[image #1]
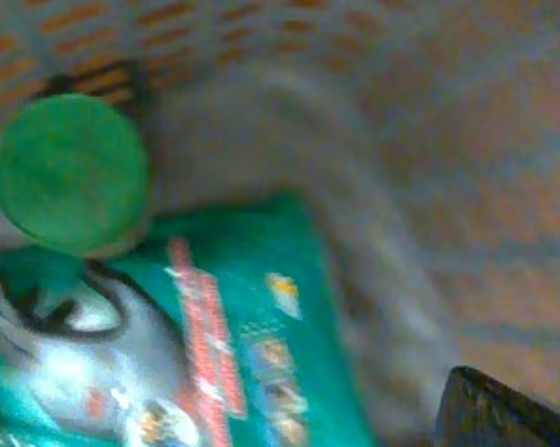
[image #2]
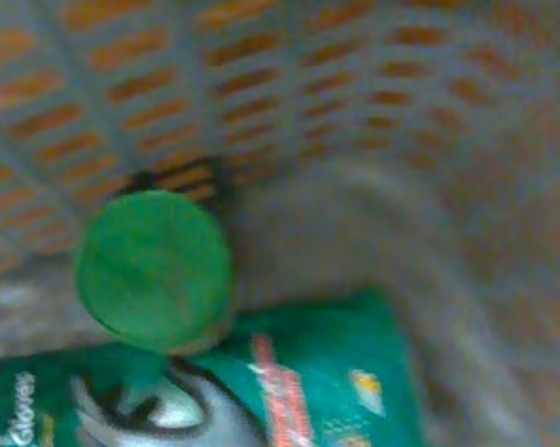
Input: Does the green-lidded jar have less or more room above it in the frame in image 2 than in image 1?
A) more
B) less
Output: A) more
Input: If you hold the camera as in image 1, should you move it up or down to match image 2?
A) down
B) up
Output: B) up
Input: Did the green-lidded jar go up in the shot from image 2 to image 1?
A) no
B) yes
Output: B) yes
